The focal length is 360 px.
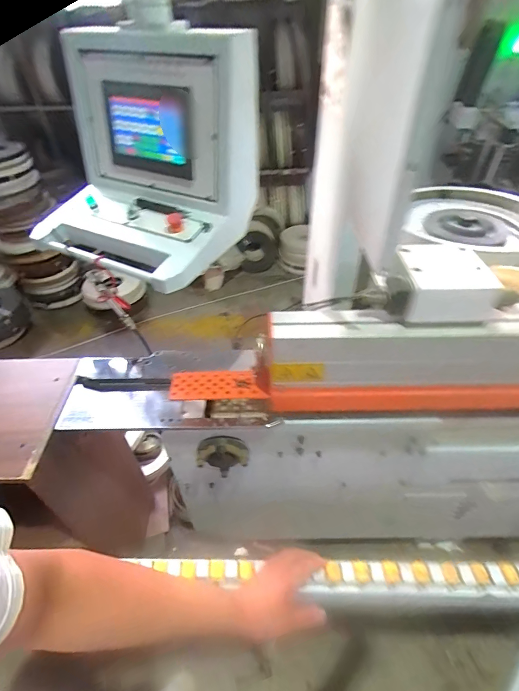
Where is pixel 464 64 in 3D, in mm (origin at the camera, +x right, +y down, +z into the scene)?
(1226, -1680, 2159)

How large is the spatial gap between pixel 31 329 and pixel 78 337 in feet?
1.071

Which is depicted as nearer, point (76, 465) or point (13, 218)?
point (76, 465)

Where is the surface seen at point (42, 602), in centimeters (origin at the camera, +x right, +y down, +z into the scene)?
(-23.6, 28.0, 39.3)

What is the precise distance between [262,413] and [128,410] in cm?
32.9

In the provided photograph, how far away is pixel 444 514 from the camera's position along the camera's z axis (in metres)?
1.231

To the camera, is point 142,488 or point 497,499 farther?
point 142,488

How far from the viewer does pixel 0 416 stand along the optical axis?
2.853 ft

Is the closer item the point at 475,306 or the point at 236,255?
the point at 475,306

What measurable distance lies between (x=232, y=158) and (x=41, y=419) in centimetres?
77.2

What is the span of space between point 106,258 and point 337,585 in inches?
33.32

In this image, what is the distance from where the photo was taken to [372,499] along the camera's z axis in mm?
1143

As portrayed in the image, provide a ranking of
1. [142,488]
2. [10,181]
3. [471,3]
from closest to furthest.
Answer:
[142,488], [471,3], [10,181]

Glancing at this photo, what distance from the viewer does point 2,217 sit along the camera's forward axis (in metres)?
2.159

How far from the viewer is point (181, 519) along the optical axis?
1546 millimetres

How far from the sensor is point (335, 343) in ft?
2.275

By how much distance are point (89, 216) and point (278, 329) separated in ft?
2.235

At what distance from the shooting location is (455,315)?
0.676 meters

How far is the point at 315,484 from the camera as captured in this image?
1060mm

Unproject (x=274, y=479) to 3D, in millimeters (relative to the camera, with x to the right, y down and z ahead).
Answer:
(44, 383, 1030)

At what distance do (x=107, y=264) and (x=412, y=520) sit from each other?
1.296 metres

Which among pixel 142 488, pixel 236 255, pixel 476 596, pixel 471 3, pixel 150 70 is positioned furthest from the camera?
pixel 236 255

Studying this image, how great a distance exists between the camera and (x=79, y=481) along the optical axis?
3.249ft
